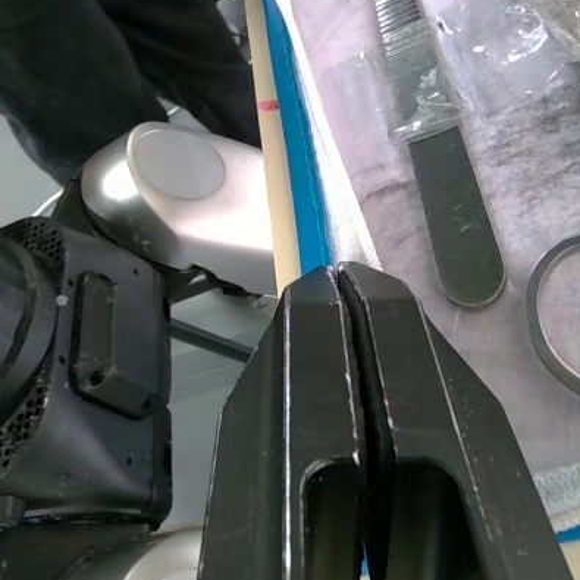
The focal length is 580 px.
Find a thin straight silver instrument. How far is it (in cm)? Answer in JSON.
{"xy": [469, 265], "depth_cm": 10.4}
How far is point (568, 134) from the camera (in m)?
0.106
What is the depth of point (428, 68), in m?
0.121
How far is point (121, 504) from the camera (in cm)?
23.5
